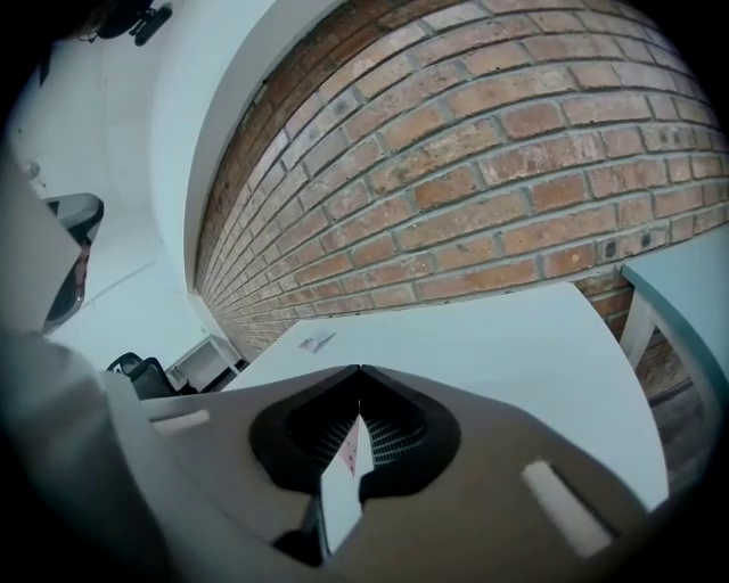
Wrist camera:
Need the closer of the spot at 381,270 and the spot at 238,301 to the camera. Between the spot at 381,270 and the spot at 238,301, the one more in the foreground is the spot at 381,270.
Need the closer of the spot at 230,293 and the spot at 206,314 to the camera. Between the spot at 230,293 and the spot at 206,314, the one more in the foreground is the spot at 230,293.
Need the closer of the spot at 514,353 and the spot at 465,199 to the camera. Between the spot at 514,353 and the spot at 465,199, the one more in the foreground is the spot at 514,353.
